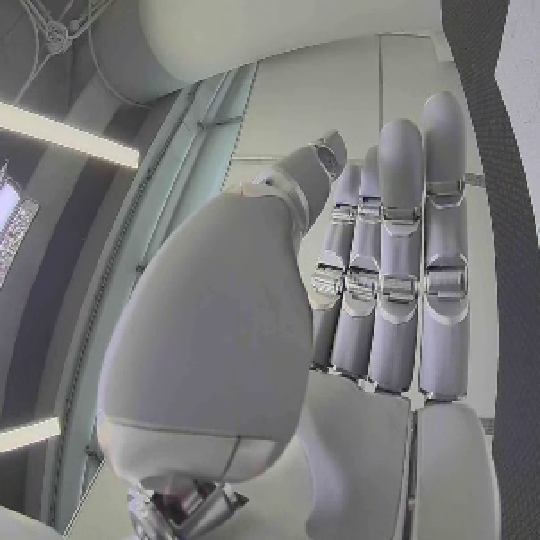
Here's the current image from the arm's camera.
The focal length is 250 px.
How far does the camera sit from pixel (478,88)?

0.30 metres

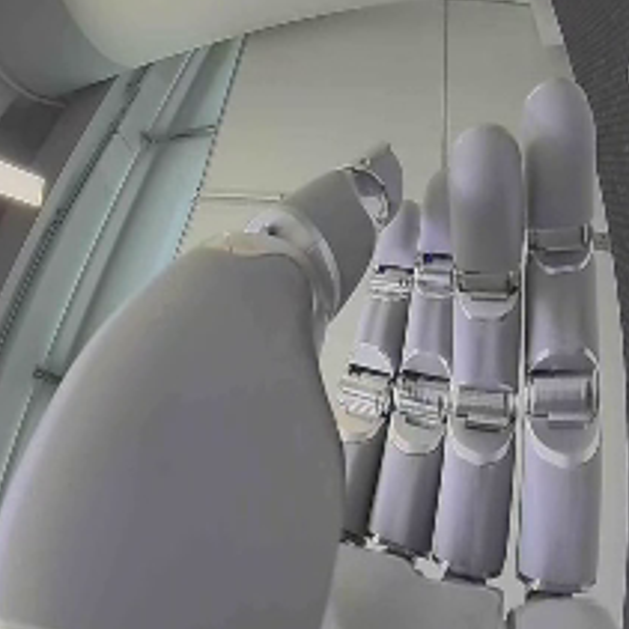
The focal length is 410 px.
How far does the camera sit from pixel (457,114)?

1.26 metres

